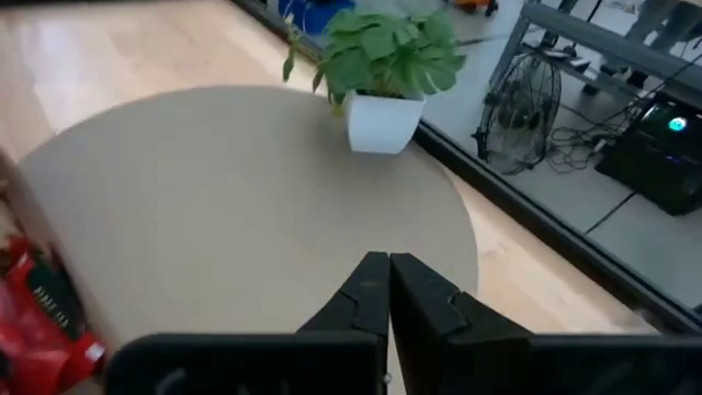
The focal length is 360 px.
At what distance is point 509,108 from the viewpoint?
186.6 cm

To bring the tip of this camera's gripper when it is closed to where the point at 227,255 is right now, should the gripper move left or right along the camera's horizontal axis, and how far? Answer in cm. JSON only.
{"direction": "left", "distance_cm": 10.1}

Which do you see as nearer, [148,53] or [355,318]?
[355,318]

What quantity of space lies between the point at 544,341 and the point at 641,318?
32.8cm

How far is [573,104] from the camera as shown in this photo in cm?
235.5

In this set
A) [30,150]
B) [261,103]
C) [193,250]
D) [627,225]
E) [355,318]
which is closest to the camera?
[355,318]

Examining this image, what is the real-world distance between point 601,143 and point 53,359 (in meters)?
2.520

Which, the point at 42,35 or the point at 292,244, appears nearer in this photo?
the point at 292,244

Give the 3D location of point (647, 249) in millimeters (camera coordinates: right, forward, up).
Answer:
(1372, 1636, -234)

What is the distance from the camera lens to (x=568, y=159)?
205.6 cm

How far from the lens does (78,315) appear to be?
0.677 ft

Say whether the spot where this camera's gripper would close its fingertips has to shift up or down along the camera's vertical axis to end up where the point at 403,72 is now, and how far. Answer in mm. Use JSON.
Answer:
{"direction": "up", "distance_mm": 117}

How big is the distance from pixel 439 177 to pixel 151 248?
0.258 meters

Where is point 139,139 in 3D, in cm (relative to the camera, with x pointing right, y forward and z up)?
(-19.6, 32.3, 5.4)

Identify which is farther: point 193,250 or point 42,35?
point 42,35

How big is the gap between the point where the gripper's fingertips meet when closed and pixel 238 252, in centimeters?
17.7

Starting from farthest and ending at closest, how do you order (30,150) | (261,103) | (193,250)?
(261,103) > (30,150) > (193,250)

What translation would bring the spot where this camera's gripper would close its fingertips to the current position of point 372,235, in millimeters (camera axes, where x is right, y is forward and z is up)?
(5, 182, -11)

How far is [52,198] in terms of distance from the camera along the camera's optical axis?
10.39 inches

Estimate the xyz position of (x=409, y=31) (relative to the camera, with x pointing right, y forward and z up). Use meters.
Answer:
(0.043, 0.271, 0.129)

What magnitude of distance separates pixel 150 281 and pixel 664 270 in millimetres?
2035

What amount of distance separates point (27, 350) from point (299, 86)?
13.80 inches

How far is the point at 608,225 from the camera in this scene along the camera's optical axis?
1.717 m

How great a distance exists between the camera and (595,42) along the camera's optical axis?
206.8 centimetres

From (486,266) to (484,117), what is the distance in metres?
1.900

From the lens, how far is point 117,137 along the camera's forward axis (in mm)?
320

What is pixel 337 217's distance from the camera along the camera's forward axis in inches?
11.74
